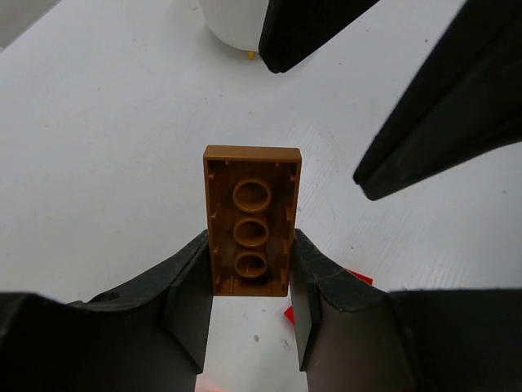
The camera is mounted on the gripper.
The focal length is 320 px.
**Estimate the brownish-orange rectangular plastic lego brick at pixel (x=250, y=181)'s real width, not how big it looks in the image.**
I'd put it at 3.1cm.

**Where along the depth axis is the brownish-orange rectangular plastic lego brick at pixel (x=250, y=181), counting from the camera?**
I'd say 11.0cm.

